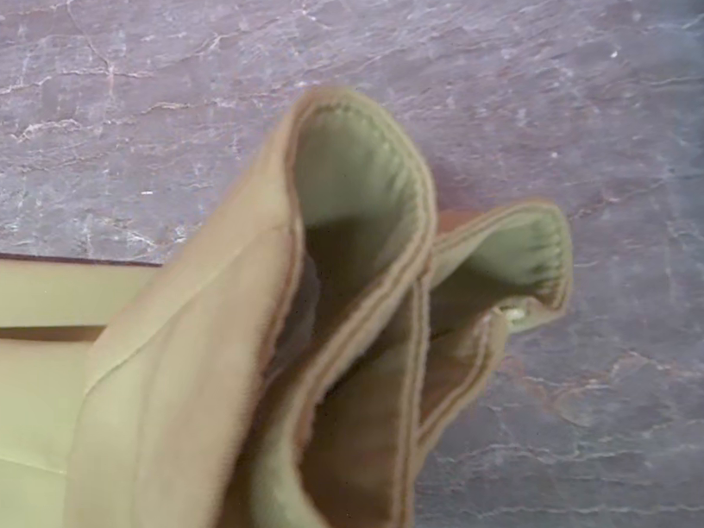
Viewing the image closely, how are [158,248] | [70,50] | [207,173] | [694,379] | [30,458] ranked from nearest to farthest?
[30,458]
[694,379]
[158,248]
[207,173]
[70,50]

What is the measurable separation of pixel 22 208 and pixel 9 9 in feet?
0.573

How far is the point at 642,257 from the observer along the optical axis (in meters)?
0.294

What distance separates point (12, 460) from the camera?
233 mm

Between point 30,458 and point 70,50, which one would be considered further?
point 70,50

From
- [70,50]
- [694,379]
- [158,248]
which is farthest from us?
[70,50]

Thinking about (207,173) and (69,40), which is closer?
(207,173)

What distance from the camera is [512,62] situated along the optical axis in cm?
34.3

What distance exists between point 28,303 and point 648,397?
0.269 m

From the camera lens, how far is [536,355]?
273 millimetres

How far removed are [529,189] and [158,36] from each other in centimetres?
23.0

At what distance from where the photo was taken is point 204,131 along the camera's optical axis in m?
0.327

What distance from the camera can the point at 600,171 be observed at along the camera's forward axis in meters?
0.313

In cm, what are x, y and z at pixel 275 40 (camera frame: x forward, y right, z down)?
(35.6, -4.8, -12.5)

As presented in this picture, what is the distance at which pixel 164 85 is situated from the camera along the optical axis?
1.126 feet

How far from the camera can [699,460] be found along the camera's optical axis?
257mm

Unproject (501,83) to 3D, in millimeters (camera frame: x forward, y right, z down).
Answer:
(337, 68, -84)

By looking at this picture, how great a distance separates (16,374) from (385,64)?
0.249 meters

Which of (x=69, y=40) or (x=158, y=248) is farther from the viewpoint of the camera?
(x=69, y=40)

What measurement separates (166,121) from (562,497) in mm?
255

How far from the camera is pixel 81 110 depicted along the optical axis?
1.104 feet

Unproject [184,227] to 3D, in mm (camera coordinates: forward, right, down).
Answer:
(298, -88, -19)

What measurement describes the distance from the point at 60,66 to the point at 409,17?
0.215 meters
